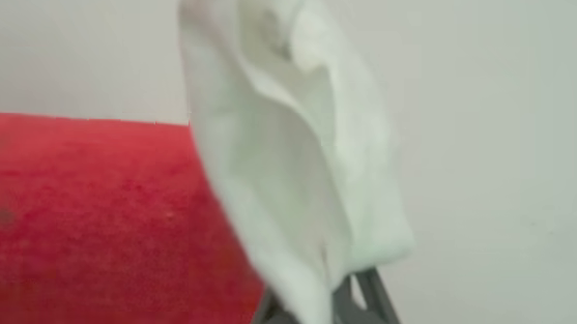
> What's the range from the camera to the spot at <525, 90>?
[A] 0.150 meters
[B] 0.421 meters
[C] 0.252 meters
[C]
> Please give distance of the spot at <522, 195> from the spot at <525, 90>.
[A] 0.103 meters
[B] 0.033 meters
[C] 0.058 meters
[C]
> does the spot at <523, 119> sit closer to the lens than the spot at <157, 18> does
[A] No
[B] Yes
[B]
